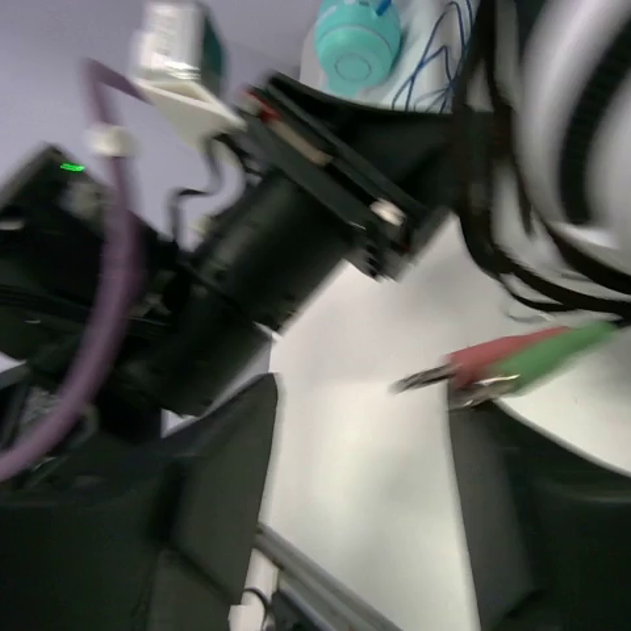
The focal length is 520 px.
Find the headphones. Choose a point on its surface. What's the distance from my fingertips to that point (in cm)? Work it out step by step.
Where the fingertips would meet: at (361, 386), depth ≈ 14.9 cm
Headphones: at (358, 32), depth ≈ 44.6 cm
Forward = object depth - fingertip depth = 44.6 - 14.9 = 29.7 cm
Right of the fingertips ≈ -1.4 cm
Down from the fingertips ≈ -26.8 cm
Straight-line distance = √(forward² + right² + down²) = √(29.7² + (-1.4)² + (-26.8)²) = 40.0 cm
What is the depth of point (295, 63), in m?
0.843
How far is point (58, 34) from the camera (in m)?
0.695
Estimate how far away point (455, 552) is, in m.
0.313
